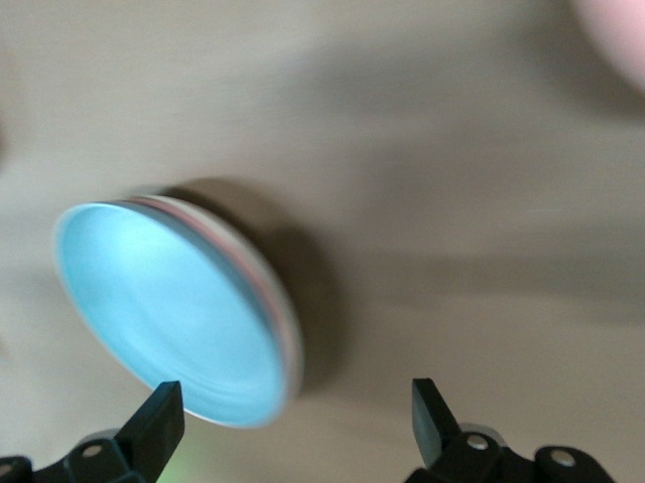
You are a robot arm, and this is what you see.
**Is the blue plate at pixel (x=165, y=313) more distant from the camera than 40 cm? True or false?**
false

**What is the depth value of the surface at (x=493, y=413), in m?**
0.244

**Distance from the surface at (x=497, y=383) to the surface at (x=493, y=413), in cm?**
2.4

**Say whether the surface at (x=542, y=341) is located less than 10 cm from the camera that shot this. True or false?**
false

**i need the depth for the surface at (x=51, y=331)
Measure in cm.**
47.9

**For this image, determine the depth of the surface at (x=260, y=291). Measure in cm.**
23.4

